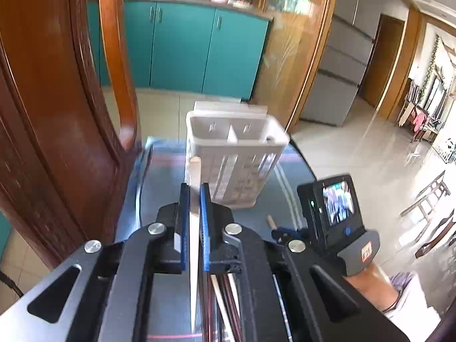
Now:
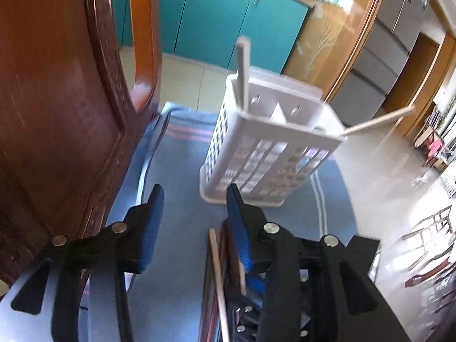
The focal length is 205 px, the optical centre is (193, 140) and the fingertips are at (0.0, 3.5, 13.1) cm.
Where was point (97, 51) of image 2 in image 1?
[91, 104]
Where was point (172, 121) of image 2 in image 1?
[155, 153]
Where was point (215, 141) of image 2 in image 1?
[187, 163]
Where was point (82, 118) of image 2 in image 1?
[86, 159]
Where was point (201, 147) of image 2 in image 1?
[180, 169]
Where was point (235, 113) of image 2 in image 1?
[193, 143]
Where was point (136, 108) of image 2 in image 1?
[125, 148]
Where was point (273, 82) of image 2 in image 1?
[225, 111]
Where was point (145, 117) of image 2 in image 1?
[133, 154]
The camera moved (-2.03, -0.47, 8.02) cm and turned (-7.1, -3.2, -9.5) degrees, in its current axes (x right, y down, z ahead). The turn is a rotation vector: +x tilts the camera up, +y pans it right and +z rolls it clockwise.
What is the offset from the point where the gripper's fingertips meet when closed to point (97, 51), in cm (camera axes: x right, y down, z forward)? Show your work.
Same point in image 1: (91, 104)
Lens distortion: too large to triangulate
Depth by eye ~ 12.5 cm
Right of the camera ~ -6.8 cm
Down from the camera ~ -6.4 cm
Offset = (right, down, depth) - fingertips = (-6.8, -6.4, 12.5) - (0.0, 3.5, 13.1) = (-6.8, -9.9, -0.6) cm
Between the fingers? no
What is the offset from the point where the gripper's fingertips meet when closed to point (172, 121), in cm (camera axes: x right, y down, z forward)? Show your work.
Same point in image 1: (155, 153)
Lens distortion: small
Without the rotation = (155, 153) rotated by (7.1, 3.2, 9.5) degrees = (167, 122)
Disparity in x = 167 - 172 = -5 px, too small to triangulate
Depth by eye ~ 34.8 cm
Right of the camera = (x - centre x) * depth / focal length = (172 - 193) * 34.8 / 205 = -3.6 cm
Down from the camera = (y - centre y) * depth / focal length = (121 - 140) * 34.8 / 205 = -3.2 cm
Offset = (right, down, depth) - fingertips = (-3.6, -3.2, 34.8) - (0.0, 3.5, 13.1) = (-3.6, -6.7, 21.7) cm
Between the fingers? no
